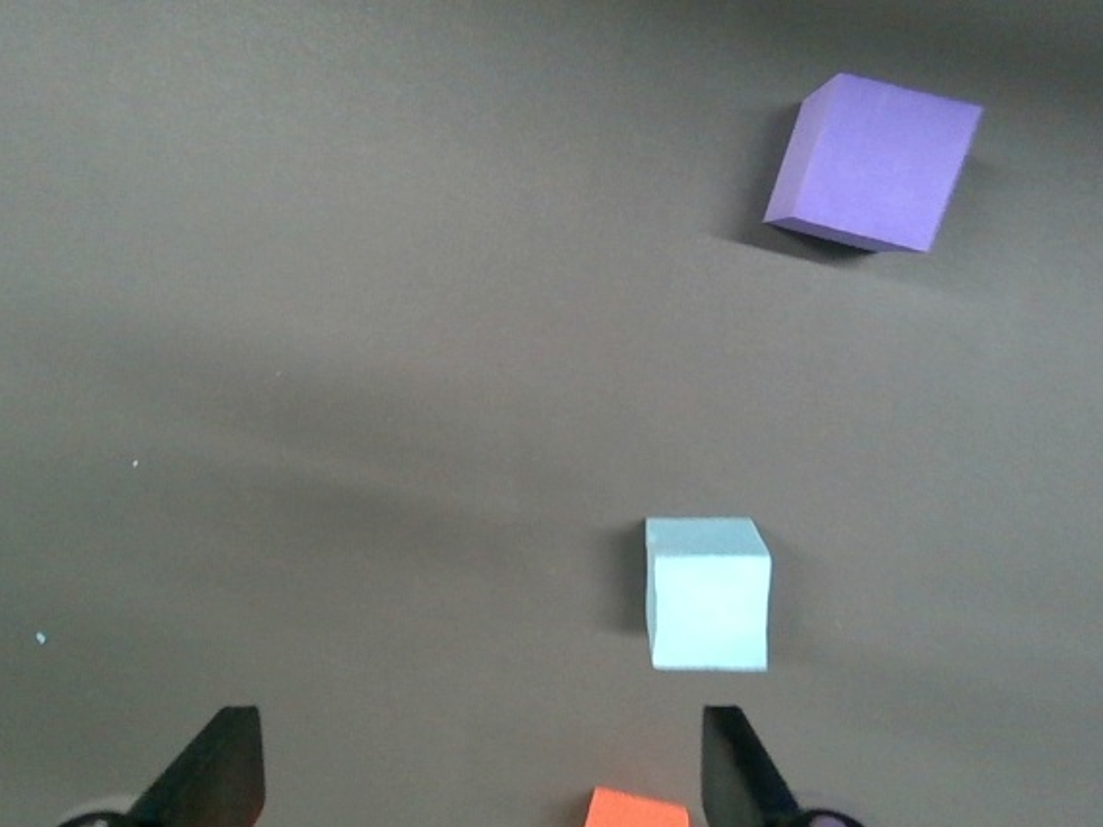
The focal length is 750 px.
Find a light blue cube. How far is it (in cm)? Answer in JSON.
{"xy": [708, 585], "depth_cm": 37.6}
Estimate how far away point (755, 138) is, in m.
0.375
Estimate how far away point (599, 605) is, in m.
0.450
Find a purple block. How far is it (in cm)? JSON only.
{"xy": [875, 150], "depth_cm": 31.7}
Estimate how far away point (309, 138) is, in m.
0.399
